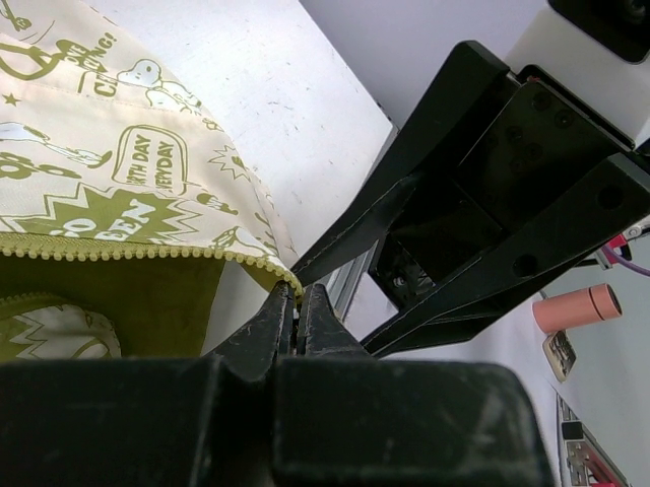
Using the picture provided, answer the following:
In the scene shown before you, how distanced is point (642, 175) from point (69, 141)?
0.267 meters

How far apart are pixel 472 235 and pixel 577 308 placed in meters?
0.702

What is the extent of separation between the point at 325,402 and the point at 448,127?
0.141m

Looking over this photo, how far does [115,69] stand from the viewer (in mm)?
272

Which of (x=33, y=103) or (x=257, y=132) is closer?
(x=33, y=103)

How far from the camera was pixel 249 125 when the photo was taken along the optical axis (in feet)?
1.291

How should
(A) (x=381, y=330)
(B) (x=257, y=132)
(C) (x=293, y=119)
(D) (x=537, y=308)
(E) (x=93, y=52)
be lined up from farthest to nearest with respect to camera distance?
(D) (x=537, y=308) > (C) (x=293, y=119) > (B) (x=257, y=132) > (E) (x=93, y=52) > (A) (x=381, y=330)

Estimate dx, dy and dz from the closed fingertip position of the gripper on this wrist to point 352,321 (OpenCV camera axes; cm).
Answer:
(4.0, 5.5, 23.7)

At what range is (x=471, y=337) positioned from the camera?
0.192 m

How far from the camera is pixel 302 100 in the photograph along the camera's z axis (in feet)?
1.580

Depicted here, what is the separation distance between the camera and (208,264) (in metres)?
0.292

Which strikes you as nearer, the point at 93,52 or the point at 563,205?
the point at 563,205

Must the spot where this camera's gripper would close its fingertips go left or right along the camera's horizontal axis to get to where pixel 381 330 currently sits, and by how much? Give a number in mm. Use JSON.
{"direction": "right", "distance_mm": 30}

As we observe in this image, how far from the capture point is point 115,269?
24.1 centimetres

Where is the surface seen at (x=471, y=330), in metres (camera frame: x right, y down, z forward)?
(0.074, 0.040, 0.190)

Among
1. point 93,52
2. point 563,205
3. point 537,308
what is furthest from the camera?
point 537,308

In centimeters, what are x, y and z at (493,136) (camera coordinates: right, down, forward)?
(6.9, -4.4, 15.6)

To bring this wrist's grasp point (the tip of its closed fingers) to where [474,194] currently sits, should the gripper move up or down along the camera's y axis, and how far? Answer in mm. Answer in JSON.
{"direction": "up", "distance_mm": 39}

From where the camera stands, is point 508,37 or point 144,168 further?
point 508,37

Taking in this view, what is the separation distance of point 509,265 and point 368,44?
609 mm

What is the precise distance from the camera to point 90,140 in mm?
233

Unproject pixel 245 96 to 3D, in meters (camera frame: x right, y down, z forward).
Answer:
(-0.074, -0.154, 0.406)

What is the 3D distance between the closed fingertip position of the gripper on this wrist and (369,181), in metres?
0.055

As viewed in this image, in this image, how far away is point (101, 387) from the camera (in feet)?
0.109

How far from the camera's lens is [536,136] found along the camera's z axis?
0.145 meters

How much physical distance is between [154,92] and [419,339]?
0.802 feet

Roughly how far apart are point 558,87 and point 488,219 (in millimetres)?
55
